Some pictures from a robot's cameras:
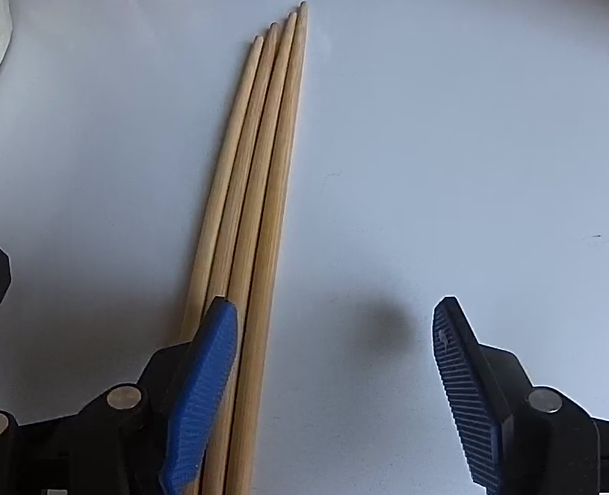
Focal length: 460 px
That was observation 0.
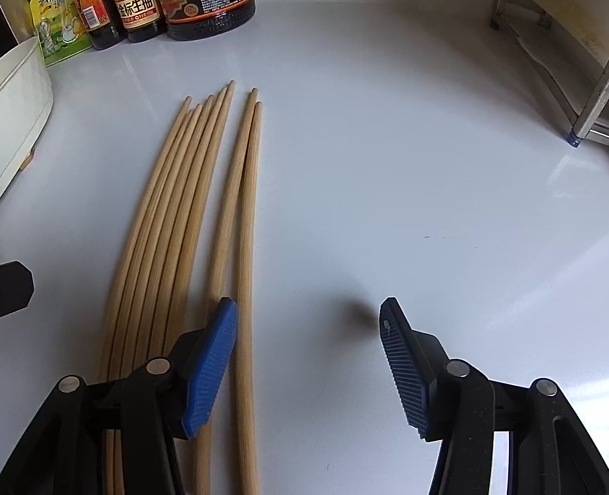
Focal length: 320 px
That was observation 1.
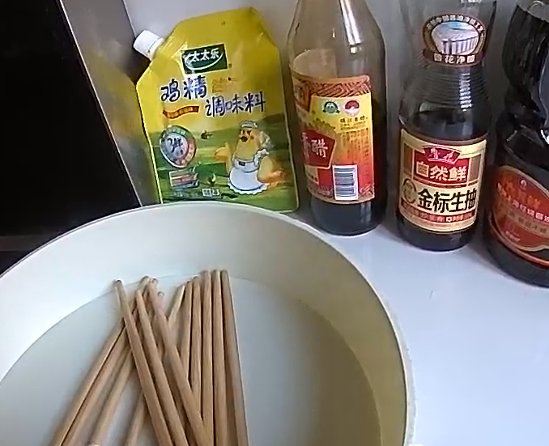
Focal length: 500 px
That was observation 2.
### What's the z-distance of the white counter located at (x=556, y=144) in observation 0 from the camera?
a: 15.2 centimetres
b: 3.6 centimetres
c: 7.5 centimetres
a

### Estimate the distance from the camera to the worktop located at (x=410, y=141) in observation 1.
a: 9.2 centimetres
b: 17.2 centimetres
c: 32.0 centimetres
b

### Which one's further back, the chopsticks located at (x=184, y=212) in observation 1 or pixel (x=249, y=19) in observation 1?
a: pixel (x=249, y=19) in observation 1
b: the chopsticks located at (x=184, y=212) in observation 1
a

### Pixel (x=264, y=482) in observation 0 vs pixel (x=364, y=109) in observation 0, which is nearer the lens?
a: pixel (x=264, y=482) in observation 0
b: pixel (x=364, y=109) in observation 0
a

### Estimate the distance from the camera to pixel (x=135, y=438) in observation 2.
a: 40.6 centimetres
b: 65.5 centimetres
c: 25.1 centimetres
c

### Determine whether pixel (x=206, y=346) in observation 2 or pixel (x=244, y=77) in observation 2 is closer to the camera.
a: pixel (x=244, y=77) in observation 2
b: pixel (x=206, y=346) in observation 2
b

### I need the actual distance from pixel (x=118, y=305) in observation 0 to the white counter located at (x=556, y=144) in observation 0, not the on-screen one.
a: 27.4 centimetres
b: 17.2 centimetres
b

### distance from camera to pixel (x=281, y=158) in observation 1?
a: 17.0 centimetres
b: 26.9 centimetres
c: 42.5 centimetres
a

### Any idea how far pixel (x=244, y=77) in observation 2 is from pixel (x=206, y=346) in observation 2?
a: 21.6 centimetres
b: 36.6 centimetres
a

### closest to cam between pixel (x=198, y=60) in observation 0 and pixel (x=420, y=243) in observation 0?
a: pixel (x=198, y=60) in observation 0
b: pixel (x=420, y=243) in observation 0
b

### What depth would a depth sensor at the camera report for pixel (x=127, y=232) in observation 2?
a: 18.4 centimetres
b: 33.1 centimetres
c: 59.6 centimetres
b

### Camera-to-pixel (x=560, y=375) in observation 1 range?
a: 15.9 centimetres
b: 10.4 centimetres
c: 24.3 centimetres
b

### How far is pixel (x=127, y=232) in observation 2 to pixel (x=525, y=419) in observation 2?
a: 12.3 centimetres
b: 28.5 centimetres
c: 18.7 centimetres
b

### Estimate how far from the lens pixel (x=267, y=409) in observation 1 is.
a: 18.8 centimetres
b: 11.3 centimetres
b

